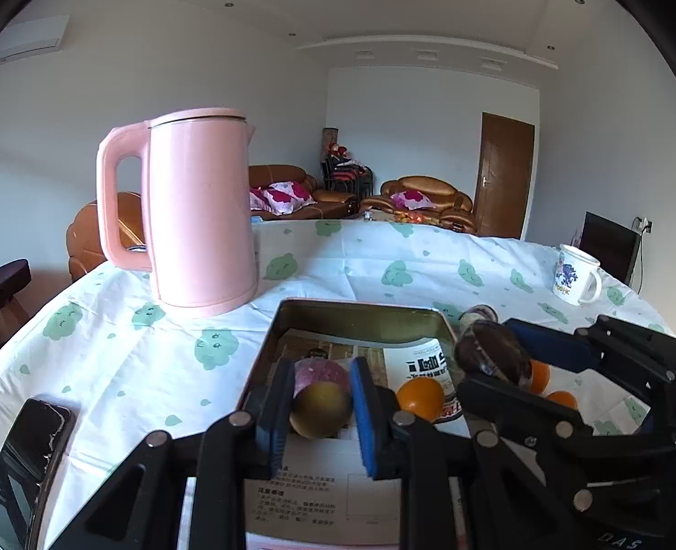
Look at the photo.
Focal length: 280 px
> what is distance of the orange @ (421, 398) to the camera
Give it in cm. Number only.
16.7
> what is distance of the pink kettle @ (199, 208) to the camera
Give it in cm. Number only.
25.3
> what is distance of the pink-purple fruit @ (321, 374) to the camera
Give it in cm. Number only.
15.7
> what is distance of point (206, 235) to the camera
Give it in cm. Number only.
26.7
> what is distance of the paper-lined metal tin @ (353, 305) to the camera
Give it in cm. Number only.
25.0
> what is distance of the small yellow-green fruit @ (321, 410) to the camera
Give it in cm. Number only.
10.0
